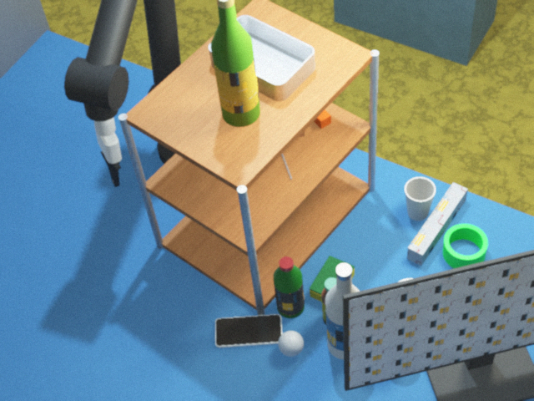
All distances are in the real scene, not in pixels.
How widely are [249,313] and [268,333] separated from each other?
72mm

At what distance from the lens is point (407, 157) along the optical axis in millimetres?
3545

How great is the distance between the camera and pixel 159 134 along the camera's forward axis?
185.3cm

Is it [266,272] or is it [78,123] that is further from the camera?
[78,123]

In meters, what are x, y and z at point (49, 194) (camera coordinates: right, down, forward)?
(-0.541, -0.016, 2.373)

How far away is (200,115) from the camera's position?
1873 millimetres

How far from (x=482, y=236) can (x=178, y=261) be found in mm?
699

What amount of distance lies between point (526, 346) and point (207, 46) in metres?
0.90

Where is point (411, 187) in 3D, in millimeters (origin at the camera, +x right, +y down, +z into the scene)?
(337, -30, 2222)

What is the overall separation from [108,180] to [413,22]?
1810 millimetres

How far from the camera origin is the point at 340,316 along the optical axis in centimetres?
189.8

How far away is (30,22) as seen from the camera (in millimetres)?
2649

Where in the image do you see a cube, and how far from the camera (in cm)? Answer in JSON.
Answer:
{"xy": [323, 119], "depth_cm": 210.1}

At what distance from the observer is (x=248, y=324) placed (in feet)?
6.91

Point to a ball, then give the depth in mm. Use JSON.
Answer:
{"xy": [290, 343], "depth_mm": 2021}

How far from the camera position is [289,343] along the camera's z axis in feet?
6.63

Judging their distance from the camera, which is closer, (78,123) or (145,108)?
(145,108)

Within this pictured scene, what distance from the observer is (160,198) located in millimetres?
2051

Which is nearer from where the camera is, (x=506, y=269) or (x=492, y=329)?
(x=506, y=269)
